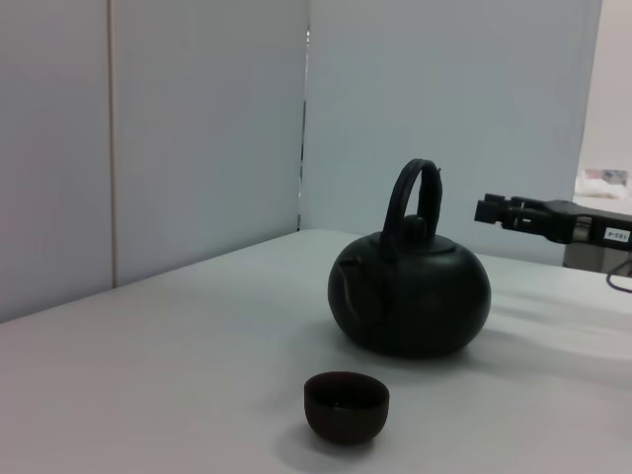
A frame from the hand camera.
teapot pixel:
[411, 290]
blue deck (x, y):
No blue deck in view
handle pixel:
[398, 197]
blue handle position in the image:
Not found
